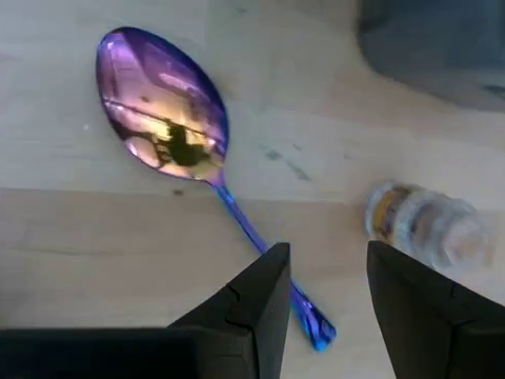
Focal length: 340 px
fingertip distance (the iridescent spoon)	0.09 m
